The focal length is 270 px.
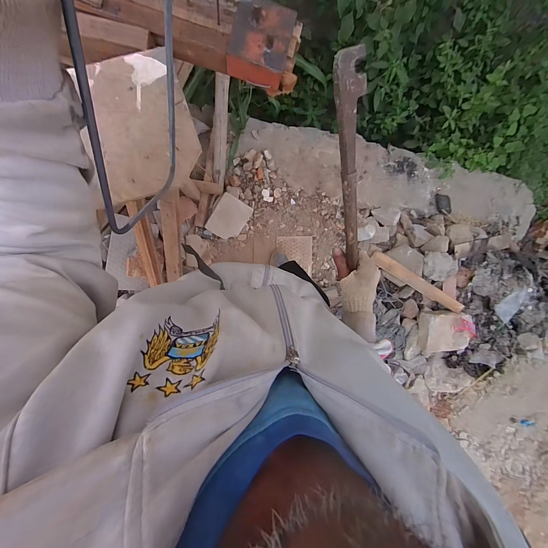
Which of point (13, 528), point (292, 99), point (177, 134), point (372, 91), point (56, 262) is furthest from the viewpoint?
point (292, 99)

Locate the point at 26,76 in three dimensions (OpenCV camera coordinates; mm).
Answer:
(-141, -113, 155)

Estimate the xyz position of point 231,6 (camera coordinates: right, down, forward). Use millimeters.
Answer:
(-67, -415, 423)

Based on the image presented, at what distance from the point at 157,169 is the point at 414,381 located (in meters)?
1.676

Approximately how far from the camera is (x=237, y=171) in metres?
1.387

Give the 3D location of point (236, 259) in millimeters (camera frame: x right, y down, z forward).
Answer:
(-202, -81, 1469)

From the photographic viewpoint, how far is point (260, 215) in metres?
1.415

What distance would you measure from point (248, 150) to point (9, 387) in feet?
4.557

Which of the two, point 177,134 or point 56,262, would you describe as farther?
point 177,134

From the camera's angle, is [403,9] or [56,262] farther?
[403,9]

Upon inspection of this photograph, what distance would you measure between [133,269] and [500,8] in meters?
2.066

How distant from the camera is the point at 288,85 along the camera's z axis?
45.9 cm

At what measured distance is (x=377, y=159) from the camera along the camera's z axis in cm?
149.0

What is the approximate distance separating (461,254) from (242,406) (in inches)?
65.79

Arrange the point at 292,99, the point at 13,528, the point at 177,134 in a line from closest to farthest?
the point at 13,528 → the point at 177,134 → the point at 292,99

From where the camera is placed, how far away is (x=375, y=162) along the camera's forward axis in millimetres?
1457

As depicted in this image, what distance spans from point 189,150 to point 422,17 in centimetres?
152.6

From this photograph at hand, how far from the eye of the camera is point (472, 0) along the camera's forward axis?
1.217 metres

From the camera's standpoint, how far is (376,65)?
1.296 m

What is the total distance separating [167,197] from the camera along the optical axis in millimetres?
999

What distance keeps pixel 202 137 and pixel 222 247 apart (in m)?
0.552

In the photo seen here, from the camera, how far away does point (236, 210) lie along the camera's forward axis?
1.322 meters

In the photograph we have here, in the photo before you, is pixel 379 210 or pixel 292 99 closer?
pixel 379 210
